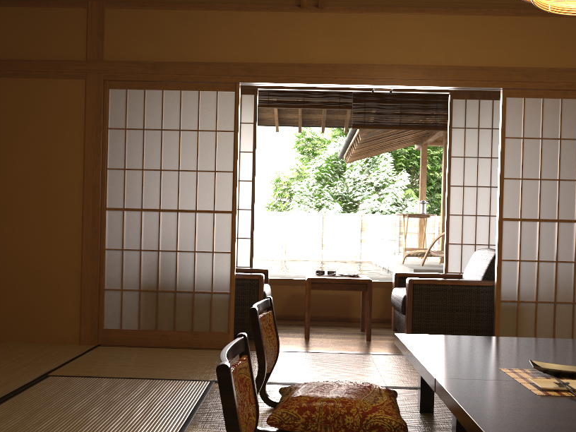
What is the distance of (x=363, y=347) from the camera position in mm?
4736

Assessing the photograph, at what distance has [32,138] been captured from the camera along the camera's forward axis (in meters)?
4.60

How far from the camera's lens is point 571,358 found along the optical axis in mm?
2643

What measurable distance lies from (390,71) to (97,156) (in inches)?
86.7

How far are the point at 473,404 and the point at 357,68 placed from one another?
10.2ft

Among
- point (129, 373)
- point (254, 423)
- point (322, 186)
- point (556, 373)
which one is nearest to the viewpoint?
point (254, 423)

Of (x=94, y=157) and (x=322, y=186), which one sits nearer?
(x=94, y=157)

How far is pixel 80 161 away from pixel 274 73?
5.09ft

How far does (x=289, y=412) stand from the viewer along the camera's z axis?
8.37ft

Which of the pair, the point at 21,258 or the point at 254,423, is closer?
the point at 254,423

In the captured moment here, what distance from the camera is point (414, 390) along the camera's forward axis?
347 centimetres

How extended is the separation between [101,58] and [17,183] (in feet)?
3.61

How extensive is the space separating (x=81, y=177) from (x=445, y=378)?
326cm

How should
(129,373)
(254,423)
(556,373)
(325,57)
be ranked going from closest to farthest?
(254,423) → (556,373) → (129,373) → (325,57)

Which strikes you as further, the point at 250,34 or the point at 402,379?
the point at 250,34

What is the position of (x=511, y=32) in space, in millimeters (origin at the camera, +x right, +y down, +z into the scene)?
(1601, -1315, 4533)

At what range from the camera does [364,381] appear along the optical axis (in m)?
3.63

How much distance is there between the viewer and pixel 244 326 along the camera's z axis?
4.87m

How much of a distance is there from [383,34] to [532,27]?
106 cm

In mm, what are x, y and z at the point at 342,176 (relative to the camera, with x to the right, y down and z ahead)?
(1551, -1119, 18008)

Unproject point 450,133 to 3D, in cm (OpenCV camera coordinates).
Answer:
(160, -81, 620)

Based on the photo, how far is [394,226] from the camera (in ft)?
40.2

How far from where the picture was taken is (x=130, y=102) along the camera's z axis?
8415 mm
